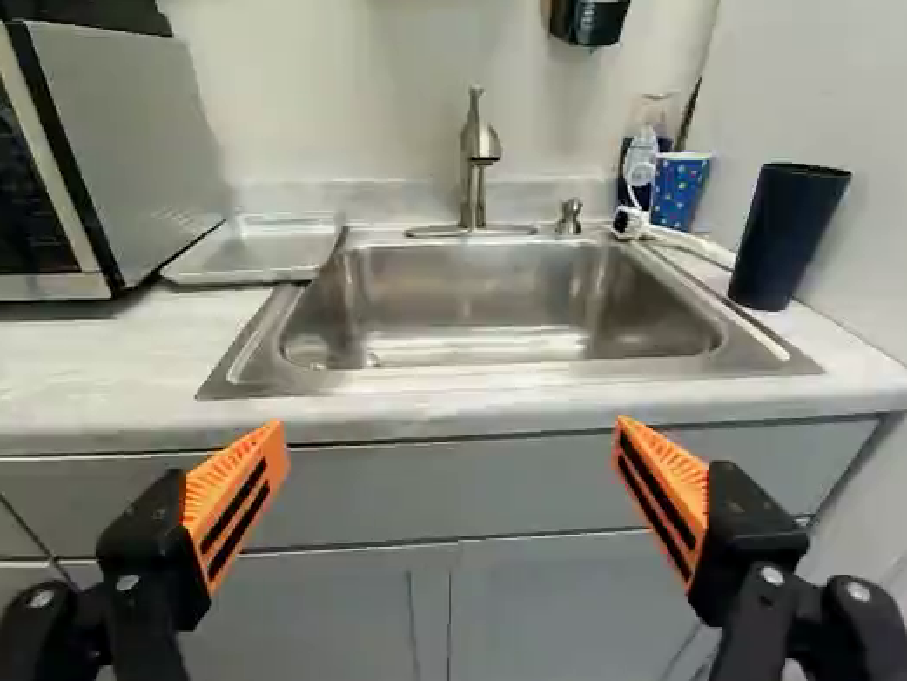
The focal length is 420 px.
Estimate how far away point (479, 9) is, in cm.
73.2
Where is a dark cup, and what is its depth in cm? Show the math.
Position in the image: (796, 199)
Edges: (767, 309), (807, 166)
Apparent size = sqrt((807 - 767)^2 + (309 - 166)^2) = 148 px
Physical size: about 17.2 cm
Depth = focal length * physical size / apparent size = 420 * 17.2 / 148 = 48.8 cm
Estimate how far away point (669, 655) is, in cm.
59.6
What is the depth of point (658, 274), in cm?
64.7
